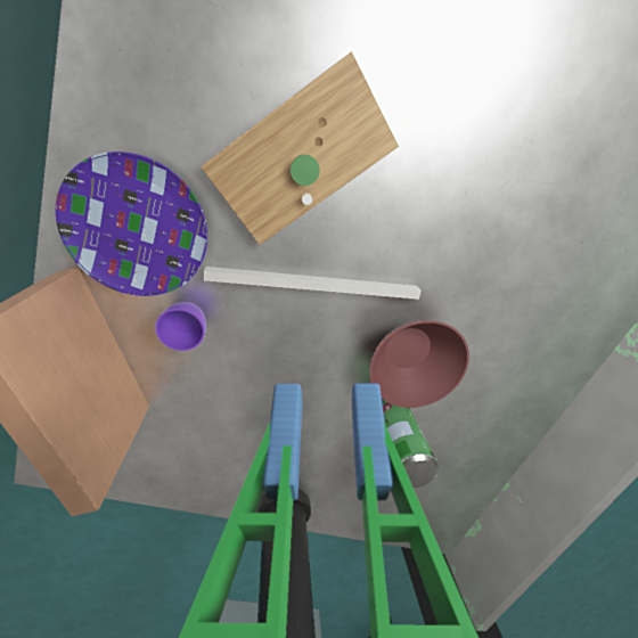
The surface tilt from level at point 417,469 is 0 deg.
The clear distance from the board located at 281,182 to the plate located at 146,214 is 2.4 centimetres.
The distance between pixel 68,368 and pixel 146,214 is 17.8 centimetres.
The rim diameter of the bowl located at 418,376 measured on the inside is 12.4 centimetres.
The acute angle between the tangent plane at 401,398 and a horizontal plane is 62 deg.
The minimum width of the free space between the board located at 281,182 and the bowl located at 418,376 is 17.2 centimetres.
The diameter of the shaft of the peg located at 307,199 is 1.1 centimetres.
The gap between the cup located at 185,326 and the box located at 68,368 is 6.9 centimetres.
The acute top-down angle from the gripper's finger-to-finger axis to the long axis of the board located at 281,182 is 33 deg.
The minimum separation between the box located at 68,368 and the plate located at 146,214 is 0.8 centimetres.
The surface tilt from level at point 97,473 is 90 deg.
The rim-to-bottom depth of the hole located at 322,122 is 0.5 centimetres.
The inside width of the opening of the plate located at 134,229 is 15.1 centimetres.
